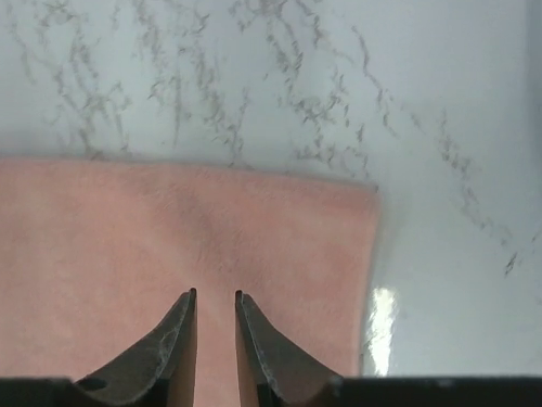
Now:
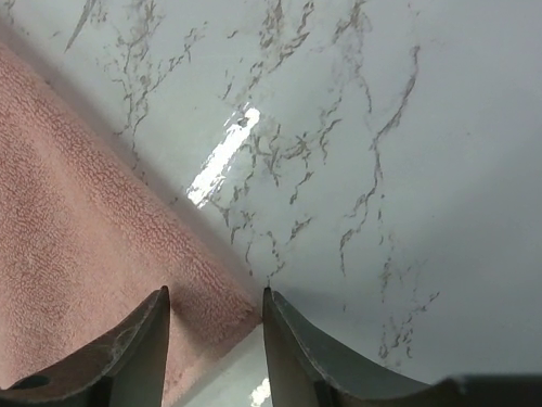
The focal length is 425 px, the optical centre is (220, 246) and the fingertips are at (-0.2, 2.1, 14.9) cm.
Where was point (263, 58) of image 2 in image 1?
[288, 76]
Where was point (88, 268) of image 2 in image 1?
[263, 244]
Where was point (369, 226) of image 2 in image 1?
[391, 107]
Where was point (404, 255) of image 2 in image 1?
[417, 107]
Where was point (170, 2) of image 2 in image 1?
[224, 84]
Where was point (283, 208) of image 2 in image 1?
[345, 131]
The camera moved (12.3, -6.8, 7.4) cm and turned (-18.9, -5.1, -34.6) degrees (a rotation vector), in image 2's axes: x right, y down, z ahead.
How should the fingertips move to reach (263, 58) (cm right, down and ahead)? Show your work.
In image 1: (288, 76)
Lens distortion: small
With the camera's turn undone = (288, 76) rotated by (18.9, 5.1, 34.6) degrees = (495, -13)
Parallax in x = 495 − 263 = 232 px
Pixels from centre = 495 − 220 = 275 px
Depth = (focal length × move right − pixels from centre × move ahead) ÷ parallax = (425 × 12.3 − 275 × 7.4) ÷ 232 = (5227.5 − 2035) ÷ 232 = 3192.5 ÷ 232 = 13.8 cm
Right of the camera = (x − centre x) × depth ÷ focal length = (263 − 220) × 13.8 ÷ 425 = 1.4 cm
Down from the camera = (y − centre y) × depth ÷ focal length = (58 − 246) × 13.8 ÷ 425 = -6.1 cm
From the fingertips = (right, down, depth) − fingertips = (1.4, -6.1, 13.8) − (-0.2, 2.1, 14.9) = (1.6, -8.2, -1.1) cm
Between the fingers? no
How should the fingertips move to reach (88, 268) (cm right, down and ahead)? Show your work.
In image 1: (263, 244)
Lens distortion: small
With the camera's turn undone = (263, 244) rotated by (18.9, 5.1, 34.6) degrees = (339, 145)
Parallax in x = 339 − 88 = 251 px
Pixels from centre = 339 − 220 = 119 px
Depth = (focal length × move right − pixels from centre × move ahead) ÷ parallax = (425 × 12.3 − 119 × 7.4) ÷ 251 = (5227.5 − 880.6) ÷ 251 = 4346.9 ÷ 251 = 17.3 cm
Right of the camera = (x − centre x) × depth ÷ focal length = (88 − 220) × 17.3 ÷ 425 = -5.4 cm
Down from the camera = (y − centre y) × depth ÷ focal length = (268 − 246) × 17.3 ÷ 425 = 0.9 cm
From the fingertips = (right, down, depth) − fingertips = (-5.4, 0.9, 17.3) − (-0.2, 2.1, 14.9) = (-5.2, -1.2, 2.4) cm
Between the fingers? no
